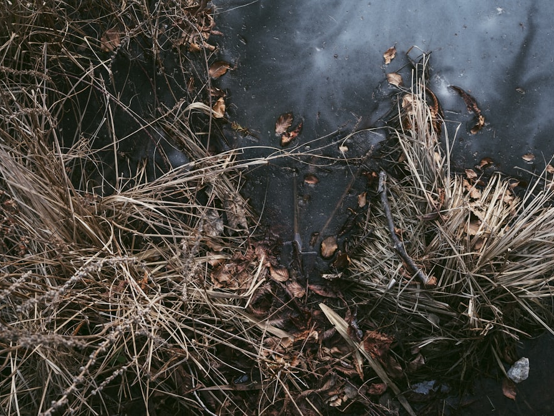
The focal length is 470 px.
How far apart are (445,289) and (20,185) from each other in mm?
1961

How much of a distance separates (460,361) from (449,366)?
0.08 m

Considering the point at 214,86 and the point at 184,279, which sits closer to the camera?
the point at 184,279

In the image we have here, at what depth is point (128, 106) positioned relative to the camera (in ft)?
7.90

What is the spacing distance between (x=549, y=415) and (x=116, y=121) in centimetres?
265

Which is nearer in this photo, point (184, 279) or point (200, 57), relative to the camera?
point (184, 279)

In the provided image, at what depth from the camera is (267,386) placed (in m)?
2.17

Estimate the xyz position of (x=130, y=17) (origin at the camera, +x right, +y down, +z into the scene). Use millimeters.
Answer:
(-745, -967, 2380)

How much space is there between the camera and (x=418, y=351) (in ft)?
7.29

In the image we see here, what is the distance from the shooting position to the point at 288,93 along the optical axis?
2425 millimetres

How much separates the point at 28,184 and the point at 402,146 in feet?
5.64

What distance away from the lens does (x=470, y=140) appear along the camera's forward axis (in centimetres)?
239

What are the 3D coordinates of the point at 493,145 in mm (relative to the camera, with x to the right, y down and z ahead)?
(1116, -324, 2381)

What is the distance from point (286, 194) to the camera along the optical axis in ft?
7.82

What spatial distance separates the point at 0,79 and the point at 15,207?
2.29 ft

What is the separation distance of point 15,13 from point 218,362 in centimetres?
189

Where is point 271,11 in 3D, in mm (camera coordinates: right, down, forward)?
(-29, -1030, 2444)

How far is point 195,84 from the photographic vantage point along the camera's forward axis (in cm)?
241

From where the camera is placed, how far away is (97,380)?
219 centimetres

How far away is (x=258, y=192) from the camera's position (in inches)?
93.9
